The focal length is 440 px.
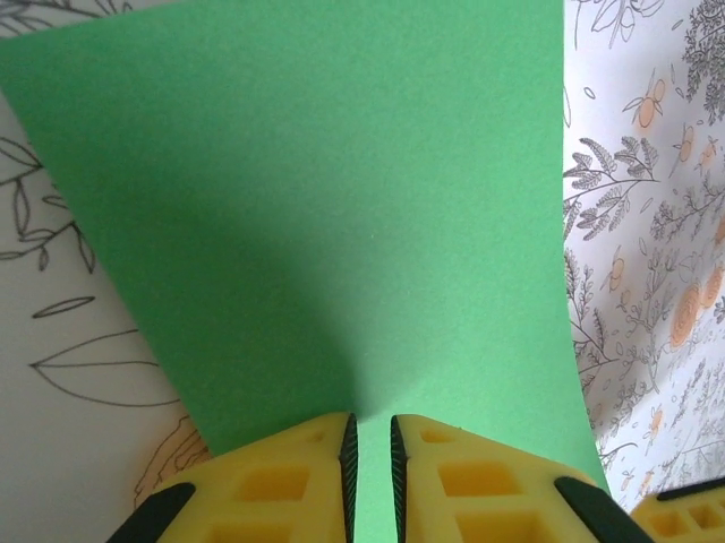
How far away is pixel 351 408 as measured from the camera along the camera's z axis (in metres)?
0.10

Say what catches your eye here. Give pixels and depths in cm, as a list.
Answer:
- paper (340, 204): 8.7 cm

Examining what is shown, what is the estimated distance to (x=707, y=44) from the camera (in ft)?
0.59

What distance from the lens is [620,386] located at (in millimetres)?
211

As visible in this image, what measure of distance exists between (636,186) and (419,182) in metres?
0.12

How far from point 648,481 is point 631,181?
0.721 ft

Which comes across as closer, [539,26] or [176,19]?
[176,19]

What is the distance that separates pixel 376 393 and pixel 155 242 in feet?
0.20

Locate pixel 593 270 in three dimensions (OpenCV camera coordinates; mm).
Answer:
(85, 0, 166)

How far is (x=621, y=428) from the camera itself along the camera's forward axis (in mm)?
226

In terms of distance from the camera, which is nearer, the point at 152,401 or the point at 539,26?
the point at 152,401

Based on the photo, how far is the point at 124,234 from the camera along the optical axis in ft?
0.22

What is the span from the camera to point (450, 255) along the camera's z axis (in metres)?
0.11

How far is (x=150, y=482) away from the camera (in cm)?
8.0

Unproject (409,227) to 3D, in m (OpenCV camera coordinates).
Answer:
(0.010, -0.010, 0.099)

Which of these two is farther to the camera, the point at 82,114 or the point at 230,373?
the point at 230,373

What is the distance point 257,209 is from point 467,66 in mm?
58

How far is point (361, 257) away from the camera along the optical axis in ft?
0.30
